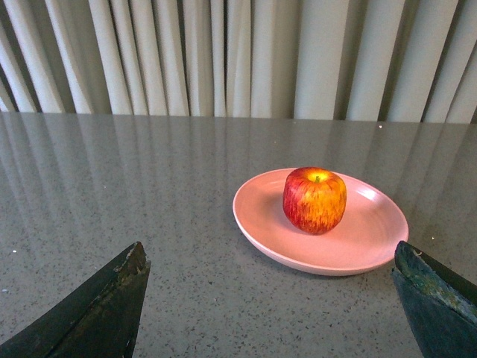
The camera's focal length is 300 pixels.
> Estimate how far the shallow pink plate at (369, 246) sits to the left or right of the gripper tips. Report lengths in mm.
right by 133
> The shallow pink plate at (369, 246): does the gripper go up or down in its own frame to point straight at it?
down
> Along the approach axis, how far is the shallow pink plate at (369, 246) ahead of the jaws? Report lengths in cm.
16.6
